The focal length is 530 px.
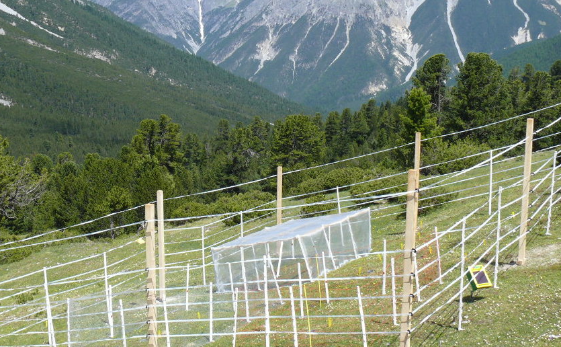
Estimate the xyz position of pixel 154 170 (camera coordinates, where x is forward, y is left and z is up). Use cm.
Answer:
(5932, 1399, 33)

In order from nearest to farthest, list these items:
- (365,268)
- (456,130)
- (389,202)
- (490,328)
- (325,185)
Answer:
(490,328) → (365,268) → (389,202) → (325,185) → (456,130)

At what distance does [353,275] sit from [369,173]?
28.0 meters

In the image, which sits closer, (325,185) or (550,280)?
(550,280)

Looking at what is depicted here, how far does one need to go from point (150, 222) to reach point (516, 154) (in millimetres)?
51301

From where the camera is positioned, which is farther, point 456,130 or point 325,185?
point 456,130

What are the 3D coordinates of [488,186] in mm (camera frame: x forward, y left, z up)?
(32440, -12561, -800)

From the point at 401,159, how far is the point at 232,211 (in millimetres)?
15959

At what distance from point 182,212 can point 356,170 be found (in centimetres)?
1738

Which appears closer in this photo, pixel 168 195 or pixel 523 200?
pixel 523 200

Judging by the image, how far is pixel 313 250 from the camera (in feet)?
68.5

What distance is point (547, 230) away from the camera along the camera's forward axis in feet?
59.8

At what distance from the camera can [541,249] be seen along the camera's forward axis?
16.9 m

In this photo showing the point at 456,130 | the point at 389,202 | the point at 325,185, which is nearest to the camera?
the point at 389,202

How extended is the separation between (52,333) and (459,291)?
11245 millimetres

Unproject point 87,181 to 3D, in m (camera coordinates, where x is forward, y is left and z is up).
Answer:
(62.88, 22.88, -1.00)

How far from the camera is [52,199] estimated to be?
2587 inches

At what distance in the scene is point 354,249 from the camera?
76.3ft

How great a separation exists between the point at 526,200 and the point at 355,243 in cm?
837

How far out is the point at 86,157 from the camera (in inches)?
3065

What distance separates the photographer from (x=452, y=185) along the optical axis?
3546 centimetres

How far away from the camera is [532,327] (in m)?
12.4

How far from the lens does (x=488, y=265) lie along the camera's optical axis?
1677 cm
